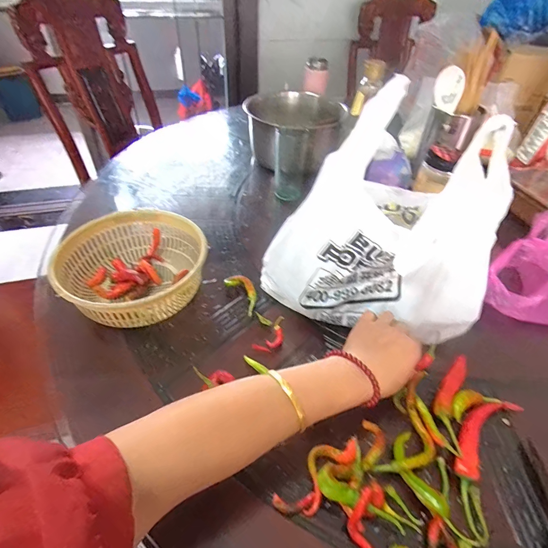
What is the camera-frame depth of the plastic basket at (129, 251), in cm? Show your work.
Opposite edges: (46, 269), (202, 268)
Real span across the view ~ 22.1 cm
Span in the image = sqrt((202 - 46)**2 + (269 - 268)**2) = 156 px
Focal length ~ 340 px
Depth = focal length * real span / span in the image = 340 * 22.1 / 156 = 48.2 cm
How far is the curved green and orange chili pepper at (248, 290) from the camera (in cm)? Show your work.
Opposite edges: (224, 279), (252, 315)
Real span across the view ~ 6.7 cm
Span in the image = sqrt((252 - 224)**2 + (315 - 279)**2) = 46 px
Depth = focal length * real span / span in the image = 340 * 6.7 / 46 = 49.5 cm
